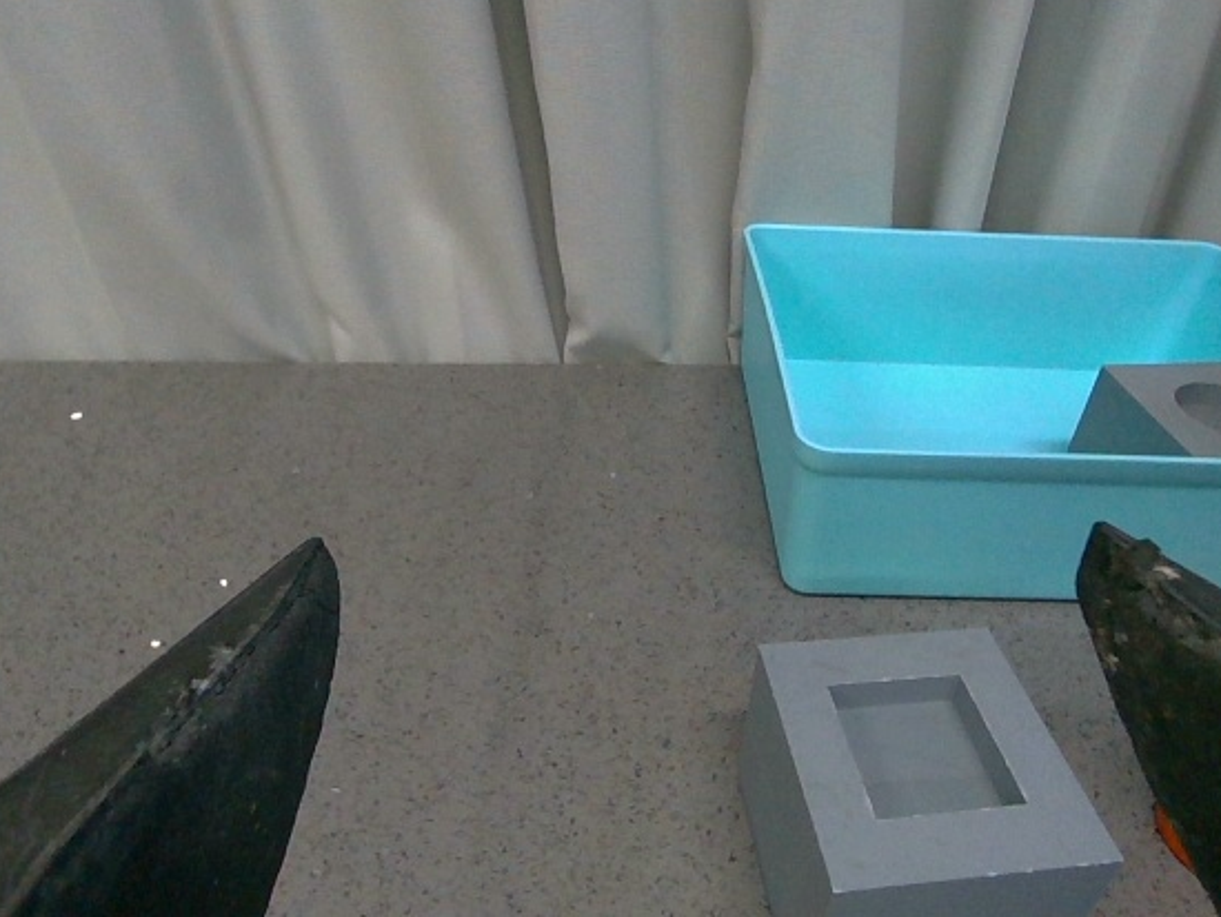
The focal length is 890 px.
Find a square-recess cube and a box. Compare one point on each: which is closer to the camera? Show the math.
Square-recess cube: pixel (909, 782), depth ≈ 29.7 cm
Box: pixel (922, 367), depth ≈ 63.4 cm
Depths: 29.7 < 63.4
Closer: square-recess cube
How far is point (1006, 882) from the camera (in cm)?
26.0
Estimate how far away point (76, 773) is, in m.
0.064
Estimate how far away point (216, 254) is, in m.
0.574
